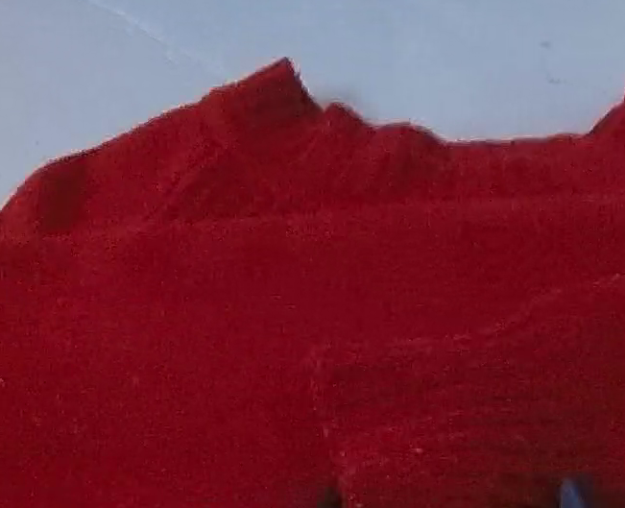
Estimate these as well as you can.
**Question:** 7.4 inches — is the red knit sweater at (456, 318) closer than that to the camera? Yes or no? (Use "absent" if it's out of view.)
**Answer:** Yes

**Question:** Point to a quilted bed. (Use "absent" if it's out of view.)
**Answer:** absent

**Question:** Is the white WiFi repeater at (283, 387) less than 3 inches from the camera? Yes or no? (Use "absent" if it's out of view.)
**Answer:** absent

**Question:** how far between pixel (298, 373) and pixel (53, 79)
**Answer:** About 9 inches

